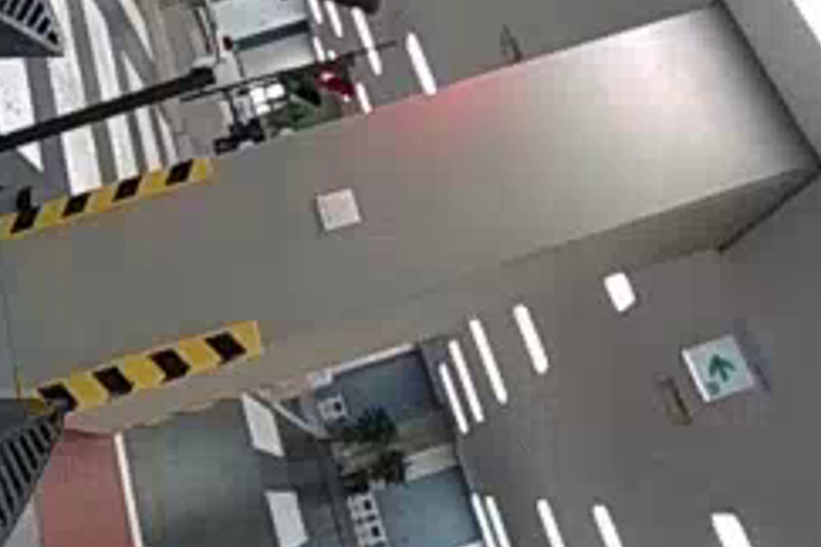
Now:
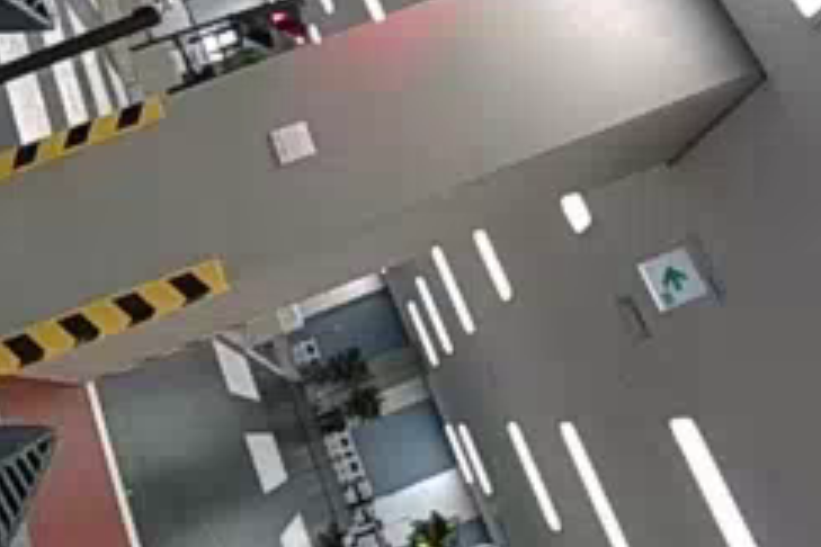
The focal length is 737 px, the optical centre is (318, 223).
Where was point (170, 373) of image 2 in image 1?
[196, 426]
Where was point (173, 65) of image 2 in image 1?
[221, 117]
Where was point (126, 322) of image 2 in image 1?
[160, 378]
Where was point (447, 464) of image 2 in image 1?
[472, 536]
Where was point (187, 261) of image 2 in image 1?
[225, 322]
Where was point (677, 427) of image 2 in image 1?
[719, 522]
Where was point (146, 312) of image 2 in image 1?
[181, 369]
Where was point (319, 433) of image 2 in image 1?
[342, 494]
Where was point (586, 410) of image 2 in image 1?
[621, 494]
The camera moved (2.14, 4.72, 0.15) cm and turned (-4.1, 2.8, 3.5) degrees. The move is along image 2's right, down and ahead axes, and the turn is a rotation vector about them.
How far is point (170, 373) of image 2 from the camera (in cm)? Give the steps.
Match in image 1: (196, 426)
Lens distortion: small
Without the rotation = (196, 426) rotated by (4.1, -2.8, -3.5) degrees = (172, 380)
Disparity in y = 380 - 373 = 7 px, too small to triangulate
Depth: about 482.4 cm
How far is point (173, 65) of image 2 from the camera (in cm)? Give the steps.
Match in image 1: (221, 117)
Lens distortion: small
Without the rotation = (221, 117) rotated by (4.1, -2.8, -3.5) degrees = (175, 69)
Disparity in y = 69 - 65 = 4 px, too small to triangulate
Depth: about 886.7 cm
